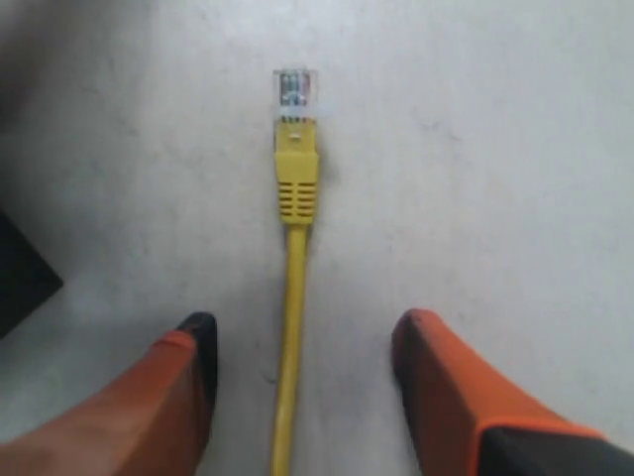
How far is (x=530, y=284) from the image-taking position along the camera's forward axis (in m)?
0.133

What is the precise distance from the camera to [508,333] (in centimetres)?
13.1

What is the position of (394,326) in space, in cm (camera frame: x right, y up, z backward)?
(2.1, -2.9, -13.1)

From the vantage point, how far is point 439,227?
0.134 metres

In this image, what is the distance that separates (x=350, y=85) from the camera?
0.453 ft

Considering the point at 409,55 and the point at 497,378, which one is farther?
the point at 409,55

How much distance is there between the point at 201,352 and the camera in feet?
0.330

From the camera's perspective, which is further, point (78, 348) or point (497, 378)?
point (78, 348)

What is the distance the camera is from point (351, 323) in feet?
0.428

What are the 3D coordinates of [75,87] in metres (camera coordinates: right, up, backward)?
(-0.066, 0.036, -0.136)

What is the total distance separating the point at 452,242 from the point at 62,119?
0.112 meters

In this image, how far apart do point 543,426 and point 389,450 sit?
64mm

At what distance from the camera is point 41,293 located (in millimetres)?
126

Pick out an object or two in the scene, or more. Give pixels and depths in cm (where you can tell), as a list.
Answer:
- cable (292, 328)
- box (20, 279): 12.0 cm
- plug (294, 91): 12.4 cm

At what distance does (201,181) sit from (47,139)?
43 millimetres

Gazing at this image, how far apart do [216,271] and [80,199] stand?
41 millimetres

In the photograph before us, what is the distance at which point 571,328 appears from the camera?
132 mm
